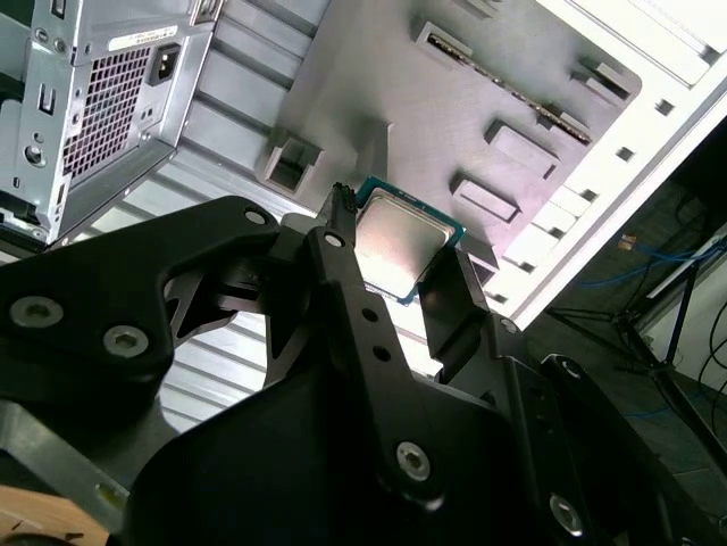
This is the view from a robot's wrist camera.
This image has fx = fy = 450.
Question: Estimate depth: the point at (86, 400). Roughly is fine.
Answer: around 6cm

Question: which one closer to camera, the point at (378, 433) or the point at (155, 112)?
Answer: the point at (378, 433)

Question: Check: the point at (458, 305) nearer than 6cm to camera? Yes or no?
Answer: no

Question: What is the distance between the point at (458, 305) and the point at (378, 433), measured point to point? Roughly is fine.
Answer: around 8cm

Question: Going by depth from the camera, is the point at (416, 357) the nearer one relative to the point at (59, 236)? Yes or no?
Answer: no

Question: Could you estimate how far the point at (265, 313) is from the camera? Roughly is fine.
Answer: around 12cm

